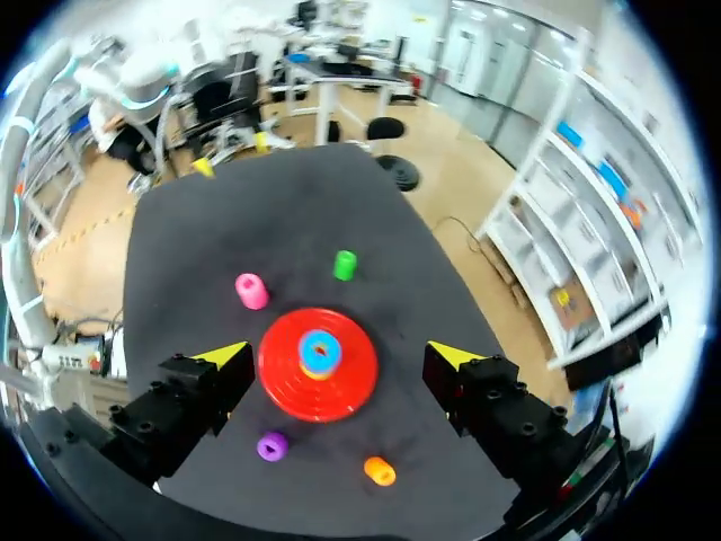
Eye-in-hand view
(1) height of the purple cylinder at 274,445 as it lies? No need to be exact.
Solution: 5 cm.
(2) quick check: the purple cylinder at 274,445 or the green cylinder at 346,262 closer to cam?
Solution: The purple cylinder.
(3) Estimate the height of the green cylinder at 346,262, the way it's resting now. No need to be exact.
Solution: 5 cm.
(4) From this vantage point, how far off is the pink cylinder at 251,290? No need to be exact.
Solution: 32 cm.
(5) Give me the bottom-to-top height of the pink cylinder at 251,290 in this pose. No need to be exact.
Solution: 5 cm.
